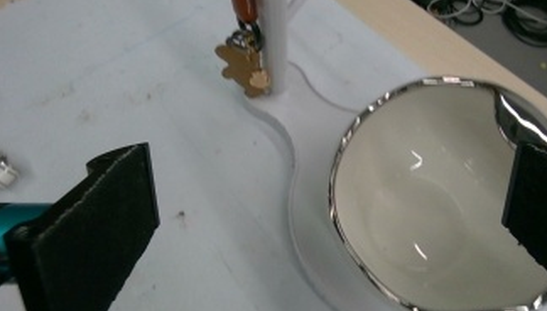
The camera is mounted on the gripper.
Q: In terms of distance from the camera, by what margin does point 56,161 exceed point 454,259?
A: Depth-wise, point 56,161 exceeds point 454,259 by 7.2 centimetres.
Q: Is point 429,227 more remote from the camera than point 301,88? Return a boolean.
A: False
Q: Quick one: how much further out is point 517,81 than point 409,298?
A: Subtracting the depth of point 409,298 from that of point 517,81 gives 16.0 centimetres.
Q: distance from camera to point 495,100?
A: The depth of point 495,100 is 19.4 centimetres.
